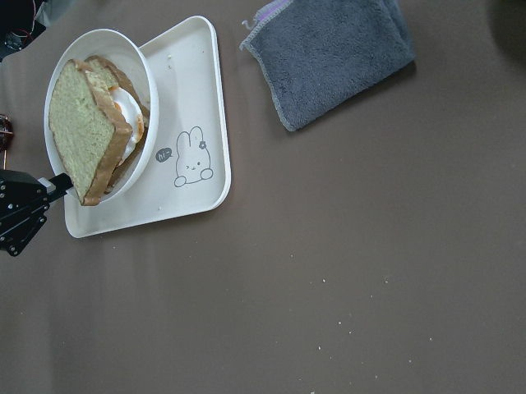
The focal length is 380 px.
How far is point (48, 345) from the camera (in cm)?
58.4
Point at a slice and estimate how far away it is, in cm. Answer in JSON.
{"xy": [90, 130], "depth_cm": 41.6}
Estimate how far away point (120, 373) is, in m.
0.482
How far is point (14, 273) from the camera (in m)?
0.662
